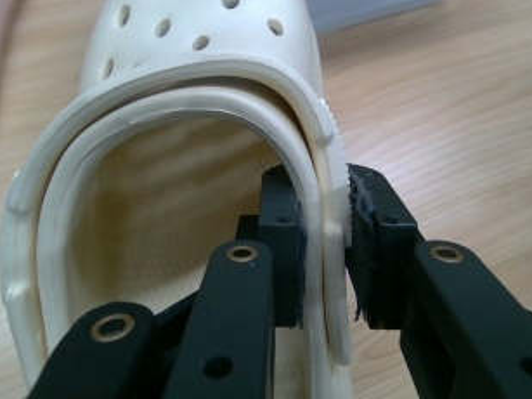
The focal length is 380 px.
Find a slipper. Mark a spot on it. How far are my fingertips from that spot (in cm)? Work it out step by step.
Where the fingertips would meet: at (316, 197), depth: about 11.2 cm
Slipper: at (196, 110), depth: about 8.7 cm
Forward = object depth - fingertip depth = 8.7 - 11.2 = -2.5 cm
Right of the fingertips: about -3.0 cm
Down from the fingertips: about -2.1 cm
Straight-line distance = sqrt(forward^2 + right^2 + down^2) = sqrt((-2.5)^2 + (-3.0)^2 + (-2.1)^2) = 4.4 cm
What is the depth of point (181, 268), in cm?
16.8
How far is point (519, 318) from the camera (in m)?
0.056
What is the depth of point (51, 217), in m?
0.093
